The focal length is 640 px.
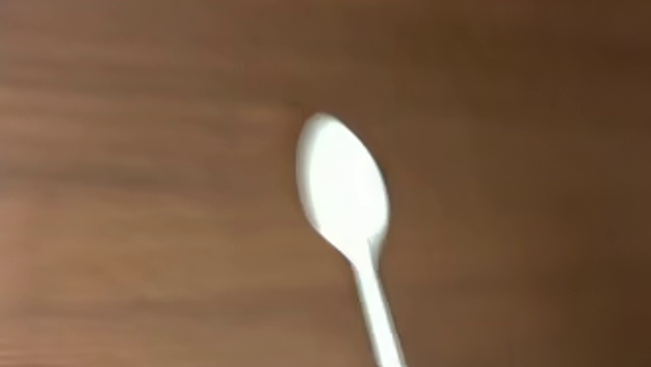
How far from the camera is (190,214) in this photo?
287mm

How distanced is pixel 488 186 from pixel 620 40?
0.124 metres

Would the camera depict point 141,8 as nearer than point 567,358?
Yes

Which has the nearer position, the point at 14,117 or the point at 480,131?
the point at 14,117

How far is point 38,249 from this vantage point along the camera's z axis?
26.1 centimetres

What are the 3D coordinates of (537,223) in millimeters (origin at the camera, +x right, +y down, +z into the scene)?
(111, 22, 353)

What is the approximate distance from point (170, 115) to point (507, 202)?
18.0cm

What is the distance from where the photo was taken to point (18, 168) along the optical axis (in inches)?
10.38

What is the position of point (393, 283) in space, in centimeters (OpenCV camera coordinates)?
(3.3, 5.0, 31.8)

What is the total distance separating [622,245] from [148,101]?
267mm

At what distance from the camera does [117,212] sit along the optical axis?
10.86 inches

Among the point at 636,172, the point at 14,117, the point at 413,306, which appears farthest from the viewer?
the point at 636,172

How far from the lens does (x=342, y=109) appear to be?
0.322 m

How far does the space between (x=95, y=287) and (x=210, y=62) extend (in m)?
0.116

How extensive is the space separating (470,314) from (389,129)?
0.103 meters

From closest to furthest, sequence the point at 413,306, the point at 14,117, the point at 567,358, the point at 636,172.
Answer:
the point at 14,117
the point at 413,306
the point at 567,358
the point at 636,172

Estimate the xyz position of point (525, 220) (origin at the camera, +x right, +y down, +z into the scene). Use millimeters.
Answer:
(105, 20, 350)

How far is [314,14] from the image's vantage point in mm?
324

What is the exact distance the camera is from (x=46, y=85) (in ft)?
0.896

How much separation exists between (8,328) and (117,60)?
12.7 cm

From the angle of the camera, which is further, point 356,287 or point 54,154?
point 356,287

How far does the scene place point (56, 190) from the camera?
26.8 centimetres

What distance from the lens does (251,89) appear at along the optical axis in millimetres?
307
